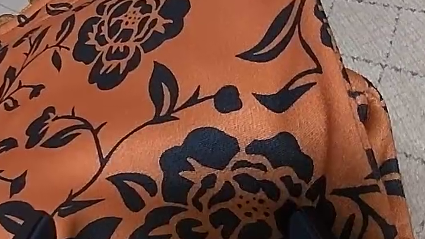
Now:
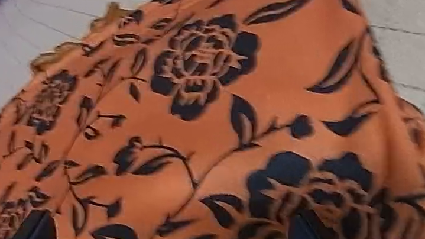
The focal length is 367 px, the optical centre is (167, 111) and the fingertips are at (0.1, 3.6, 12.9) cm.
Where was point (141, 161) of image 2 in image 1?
[51, 133]
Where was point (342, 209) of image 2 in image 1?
[275, 200]
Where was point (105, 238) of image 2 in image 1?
[5, 216]
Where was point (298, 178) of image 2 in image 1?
[222, 159]
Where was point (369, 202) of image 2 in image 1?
[306, 194]
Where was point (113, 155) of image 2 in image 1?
[27, 126]
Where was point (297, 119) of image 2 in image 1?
[223, 90]
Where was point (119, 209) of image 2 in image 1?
[23, 185]
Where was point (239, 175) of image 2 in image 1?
[153, 152]
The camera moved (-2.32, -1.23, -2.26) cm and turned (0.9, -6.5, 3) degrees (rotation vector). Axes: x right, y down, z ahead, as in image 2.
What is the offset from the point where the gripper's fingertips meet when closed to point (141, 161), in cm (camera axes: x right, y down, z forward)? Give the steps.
Same point in image 1: (51, 133)
Lens distortion: too large to triangulate
Depth by eye ≈ 21.6 cm
Right of the camera = (x − centre x) × depth / focal length = (141 − 167) × 21.6 / 367 = -1.5 cm
Down from the camera = (y − centre y) × depth / focal length = (161 − 111) × 21.6 / 367 = 2.9 cm
Offset = (right, down, depth) − fingertips = (-1.5, 2.9, 21.6) − (0.1, 3.6, 12.9) = (-1.6, -0.7, 8.7) cm
Between the fingers? no
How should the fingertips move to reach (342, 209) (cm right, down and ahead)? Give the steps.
Same point in image 1: (275, 200)
Lens distortion: too large to triangulate
Depth by eye ≈ 13.4 cm
Right of the camera ≈ 7.1 cm
Down from the camera ≈ 4.0 cm
Offset = (right, down, depth) − fingertips = (7.1, 4.0, 13.4) − (0.1, 3.6, 12.9) = (7.0, 0.4, 0.5) cm
Between the fingers? no
